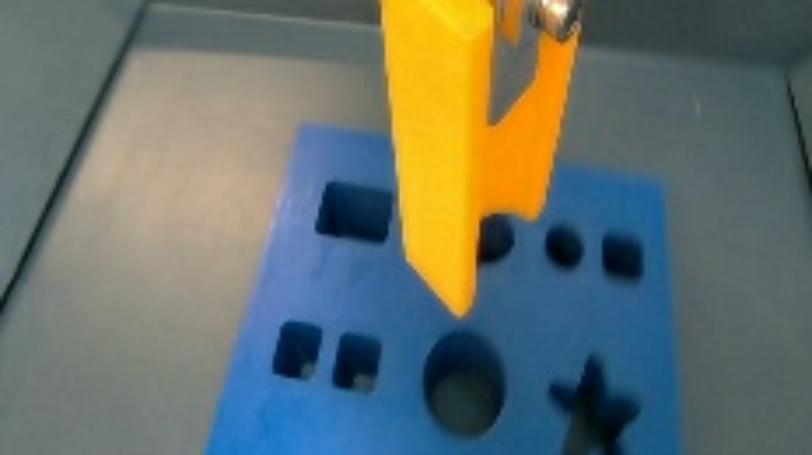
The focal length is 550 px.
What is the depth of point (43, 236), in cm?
37.6
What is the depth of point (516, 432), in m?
0.268
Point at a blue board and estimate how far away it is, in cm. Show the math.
Position in the image: (372, 453)
Edges: (229, 374), (673, 374)
Size in the image = 673 - 229 = 444 px
True size ~ 22.9 cm
Depth = focal length * true size / size in the image = 550 * 22.9 / 444 = 28.4 cm
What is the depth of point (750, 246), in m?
0.366
